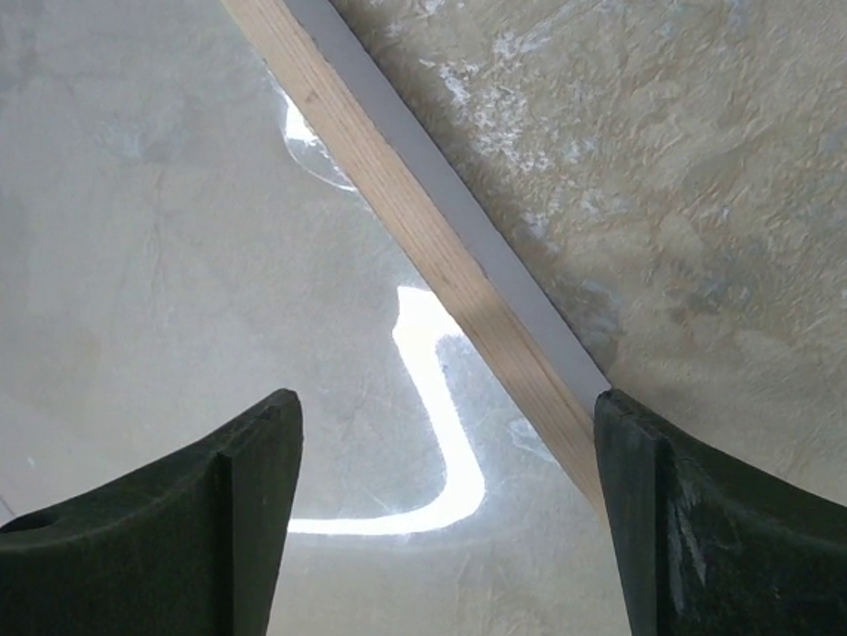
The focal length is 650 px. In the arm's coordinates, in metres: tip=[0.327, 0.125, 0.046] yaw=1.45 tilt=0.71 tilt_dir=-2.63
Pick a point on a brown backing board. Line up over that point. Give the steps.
Brown backing board: pixel (326, 73)
Where the gripper would land: (483, 373)
Error right in the picture ≈ -0.037 m
Error up in the picture ≈ 0.072 m
Picture right, in the arm's axes = (cos(yaw), sin(yaw)) = (cos(1.45), sin(1.45)) = (0.121, 0.993)
Picture up, in the arm's axes = (-sin(yaw), cos(yaw)) = (-0.993, 0.121)
Move = error right × picture right + error up × picture up = -0.037 × (0.121, 0.993) + 0.072 × (-0.993, 0.121) = (-0.076, -0.028) m
Goal = tip + move = (0.327, 0.125) + (-0.076, -0.028) = (0.251, 0.097) m
Distance to move = √((-0.076)² + (-0.028)²) = 0.081 m
Lined up already (within 0.02 m)? 0.081 ≥ 0.02, so no
